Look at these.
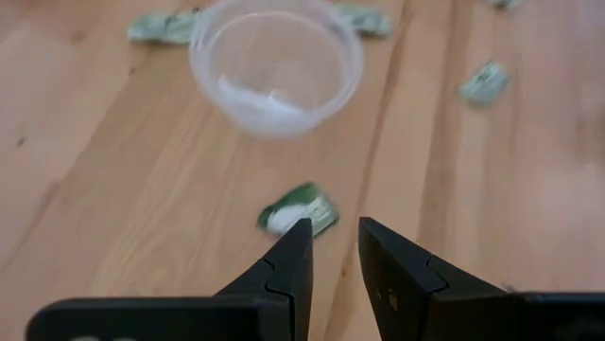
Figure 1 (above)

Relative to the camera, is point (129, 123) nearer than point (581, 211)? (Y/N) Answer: Y.
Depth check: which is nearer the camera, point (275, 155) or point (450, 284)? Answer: Looks like point (450, 284).
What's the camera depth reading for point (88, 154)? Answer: Its depth is about 202 mm.
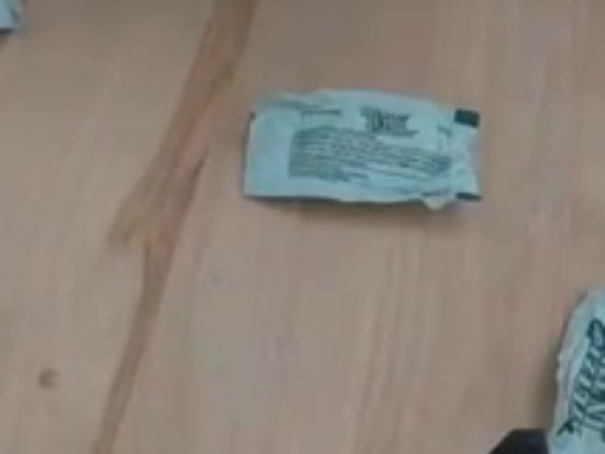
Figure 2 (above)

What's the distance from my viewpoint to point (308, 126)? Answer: Depth: 228 mm.
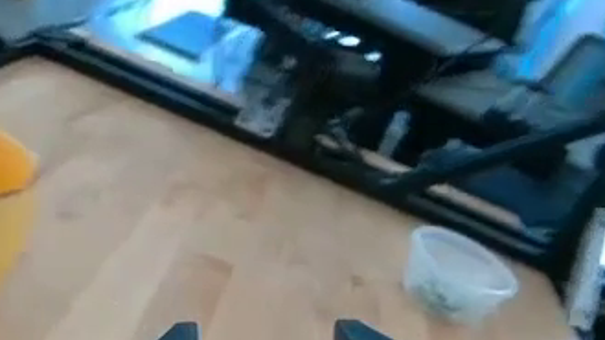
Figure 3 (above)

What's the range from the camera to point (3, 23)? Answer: Its depth is about 3352 mm.
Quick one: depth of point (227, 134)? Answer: Close to 778 mm.
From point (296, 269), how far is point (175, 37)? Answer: I get 3902 mm.
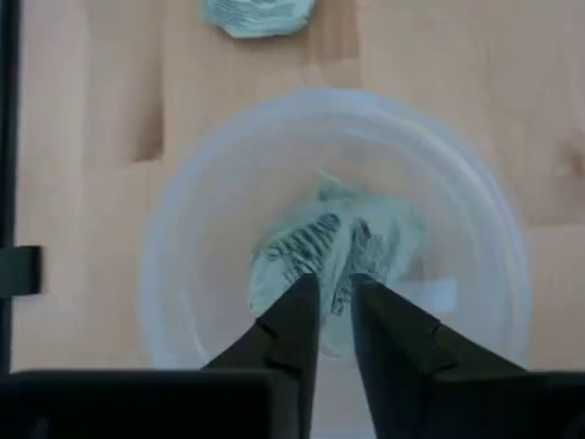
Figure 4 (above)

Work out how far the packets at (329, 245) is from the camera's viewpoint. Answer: It's about 137 mm away.
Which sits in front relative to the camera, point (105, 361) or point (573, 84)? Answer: Closer: point (573, 84)
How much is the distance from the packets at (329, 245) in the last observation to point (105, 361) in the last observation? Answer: Looks like 125 mm.
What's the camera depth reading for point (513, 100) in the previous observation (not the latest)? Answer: 1312 mm from the camera.
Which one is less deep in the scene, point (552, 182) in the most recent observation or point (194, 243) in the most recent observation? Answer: Point (552, 182) in the most recent observation, by the look of it.
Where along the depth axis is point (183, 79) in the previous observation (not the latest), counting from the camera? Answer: 859 mm or so.
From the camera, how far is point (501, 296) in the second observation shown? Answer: It's roughly 222 mm from the lens.
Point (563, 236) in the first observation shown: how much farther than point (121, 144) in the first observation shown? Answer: It's 31 mm deeper.
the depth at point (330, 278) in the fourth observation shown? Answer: Looks like 134 mm.
